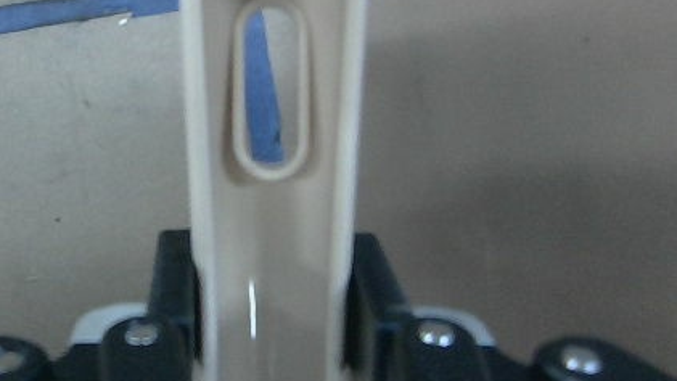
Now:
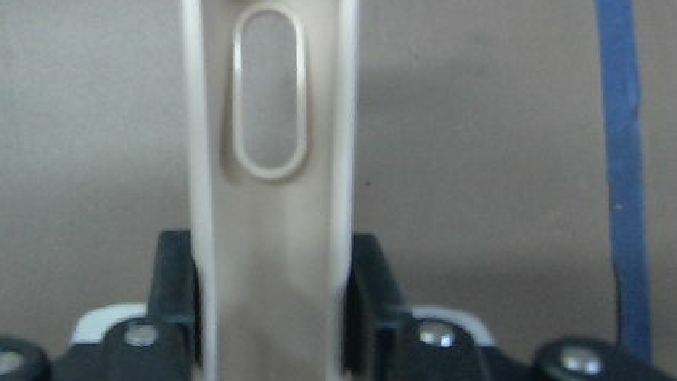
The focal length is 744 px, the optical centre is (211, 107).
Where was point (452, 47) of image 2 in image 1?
[115, 92]
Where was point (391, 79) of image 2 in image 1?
[66, 126]
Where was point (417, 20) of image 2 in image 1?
[83, 70]
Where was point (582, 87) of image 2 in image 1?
hidden
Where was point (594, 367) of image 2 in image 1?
on the gripper
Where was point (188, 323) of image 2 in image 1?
on the gripper
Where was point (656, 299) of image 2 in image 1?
hidden
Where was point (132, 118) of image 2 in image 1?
out of view
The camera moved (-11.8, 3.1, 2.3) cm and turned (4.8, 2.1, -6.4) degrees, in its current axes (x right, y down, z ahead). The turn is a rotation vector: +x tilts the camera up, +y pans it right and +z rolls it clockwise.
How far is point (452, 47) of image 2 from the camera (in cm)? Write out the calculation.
Same point in image 1: (115, 92)
Lens distortion: small
Without the rotation = (115, 92) rotated by (-4.8, -2.1, 6.4) degrees = (86, 142)
Shift in x = 86 - 452 = -366 px
Pixels from centre = 86 - 211 = -125 px
Depth = (focal length * move right - pixels from centre * move ahead) / shift = (744 * (-11.8) - (-125) * 2.3) / (-366) = (-8779.2 - (-287.5)) / (-366) = -8491.7 / (-366) = 23.2 cm
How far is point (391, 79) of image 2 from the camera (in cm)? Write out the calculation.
Same point in image 1: (66, 126)
Lens distortion: small
Without the rotation = (66, 126) rotated by (-4.8, -2.1, 6.4) degrees = (32, 171)
Shift in x = 32 - 391 = -359 px
Pixels from centre = 32 - 211 = -179 px
Depth = (focal length * move right - pixels from centre * move ahead) / shift = (744 * (-11.8) - (-179) * 2.3) / (-359) = (-8779.2 - (-411.7)) / (-359) = -8367.5 / (-359) = 23.3 cm
